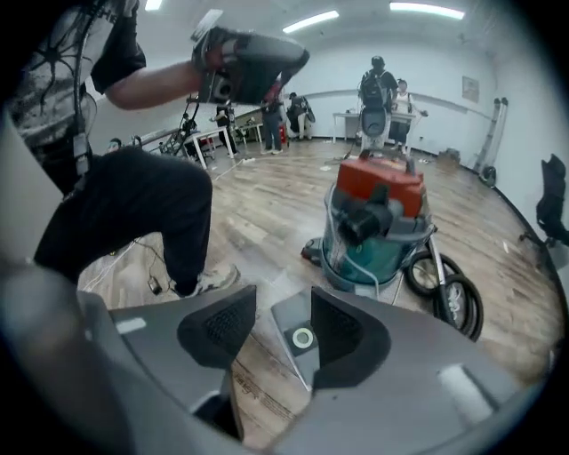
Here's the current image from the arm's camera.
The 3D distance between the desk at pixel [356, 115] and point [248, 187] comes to 2.98 meters.
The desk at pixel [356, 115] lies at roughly 2.34 meters from the camera.
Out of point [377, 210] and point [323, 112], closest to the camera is point [377, 210].
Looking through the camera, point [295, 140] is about 3.78 meters away.
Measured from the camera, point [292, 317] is 0.41 meters away.
